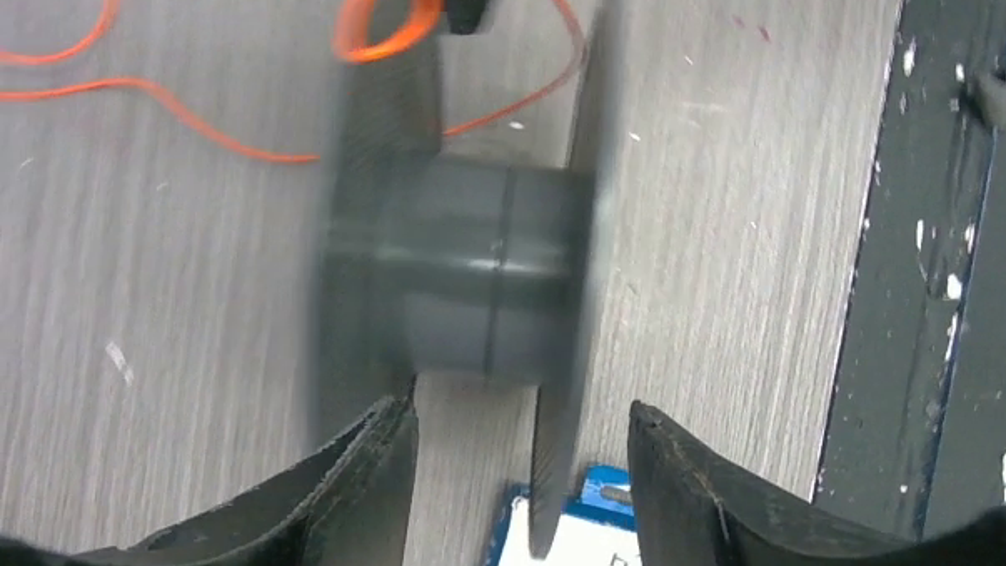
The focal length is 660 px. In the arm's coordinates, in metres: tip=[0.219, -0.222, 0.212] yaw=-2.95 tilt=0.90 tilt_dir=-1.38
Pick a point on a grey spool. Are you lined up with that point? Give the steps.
Grey spool: pixel (464, 266)
Going straight down, the gripper lands at: (527, 378)
Error right in the picture ~ -0.019 m
Error up in the picture ~ 0.042 m
Picture right, in the arm's axes = (cos(yaw), sin(yaw)) = (cos(-2.95), sin(-2.95)) = (-0.982, -0.190)
Picture up, in the arm's axes = (-sin(yaw), cos(yaw)) = (0.190, -0.982)
Move = error right * picture right + error up * picture up = -0.019 * (-0.982, -0.190) + 0.042 * (0.190, -0.982) = (0.027, -0.038) m
Goal = tip + move = (0.219, -0.222) + (0.027, -0.038) = (0.246, -0.260) m
Length of the move = sqrt(0.027**2 + (-0.038)**2) = 0.047 m
Lined up (within 0.02 m)? 0.047 >= 0.02, so no
